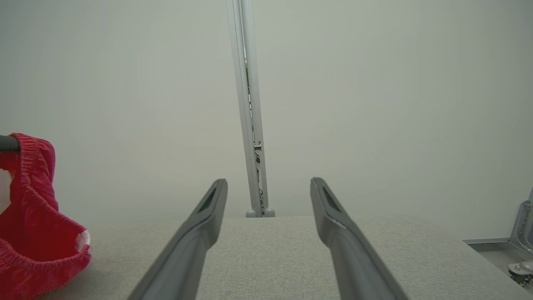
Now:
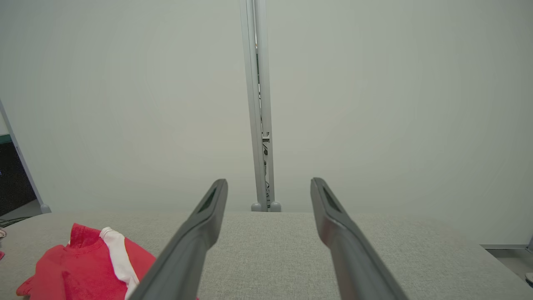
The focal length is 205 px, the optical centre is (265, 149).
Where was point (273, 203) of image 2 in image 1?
[267, 209]
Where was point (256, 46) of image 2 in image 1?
[245, 59]
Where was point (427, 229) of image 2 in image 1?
[410, 226]
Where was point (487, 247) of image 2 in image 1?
[470, 242]
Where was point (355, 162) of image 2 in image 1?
[343, 166]
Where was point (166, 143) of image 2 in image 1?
[160, 155]
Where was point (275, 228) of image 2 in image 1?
[269, 232]
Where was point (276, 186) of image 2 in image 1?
[269, 192]
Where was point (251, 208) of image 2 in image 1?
[246, 215]
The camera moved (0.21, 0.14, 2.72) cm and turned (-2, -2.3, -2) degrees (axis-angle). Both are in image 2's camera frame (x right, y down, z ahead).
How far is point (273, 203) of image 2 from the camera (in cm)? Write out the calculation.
Match in image 1: (267, 209)
Lens distortion: small
With the camera's turn undone = (267, 209) rotated by (2, 2.3, 2) degrees = (273, 202)
Shift in y = 202 − 203 = -1 px, too small to triangulate
Depth by eye ≈ 75.7 cm
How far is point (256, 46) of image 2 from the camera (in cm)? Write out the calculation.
Match in image 1: (245, 59)
Lens distortion: small
With the camera's turn undone = (245, 59) rotated by (2, 2.3, 2) degrees = (256, 50)
Shift in y = 50 − 46 = 4 px, too small to triangulate
Depth by eye ≈ 62.5 cm
